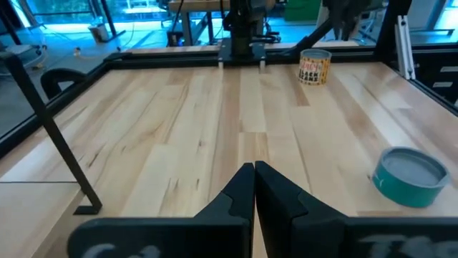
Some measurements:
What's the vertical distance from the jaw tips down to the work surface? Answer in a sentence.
I'd estimate 14.4 cm.
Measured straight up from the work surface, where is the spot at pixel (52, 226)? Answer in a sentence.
It's 4.5 cm up.
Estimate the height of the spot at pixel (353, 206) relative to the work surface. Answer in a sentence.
It's 0.0 cm up.
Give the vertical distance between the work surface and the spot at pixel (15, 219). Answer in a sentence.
It's 4.5 cm up.
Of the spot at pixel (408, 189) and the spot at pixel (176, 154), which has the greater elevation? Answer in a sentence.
It's the spot at pixel (408, 189).
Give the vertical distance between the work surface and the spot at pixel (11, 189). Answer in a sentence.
Its height is 4.4 cm.
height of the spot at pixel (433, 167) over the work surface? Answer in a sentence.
Its height is 2.9 cm.
